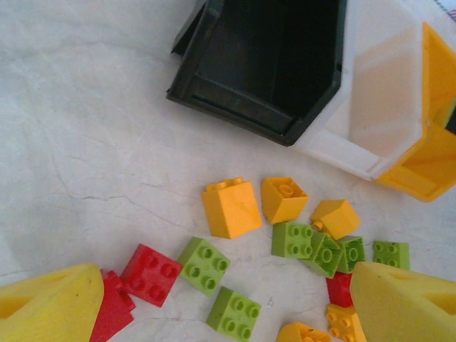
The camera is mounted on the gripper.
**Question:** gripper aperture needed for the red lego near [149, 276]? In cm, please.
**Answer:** Around 3 centimetres across.

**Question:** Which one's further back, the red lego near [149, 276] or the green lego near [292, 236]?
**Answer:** The green lego is further away.

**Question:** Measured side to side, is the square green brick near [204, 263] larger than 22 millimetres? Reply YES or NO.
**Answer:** YES

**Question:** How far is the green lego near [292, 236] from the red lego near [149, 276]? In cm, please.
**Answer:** approx 13 centimetres

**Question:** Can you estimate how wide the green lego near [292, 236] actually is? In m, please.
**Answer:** Close to 0.04 metres.

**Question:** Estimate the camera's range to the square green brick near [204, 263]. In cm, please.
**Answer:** Maybe 21 centimetres.

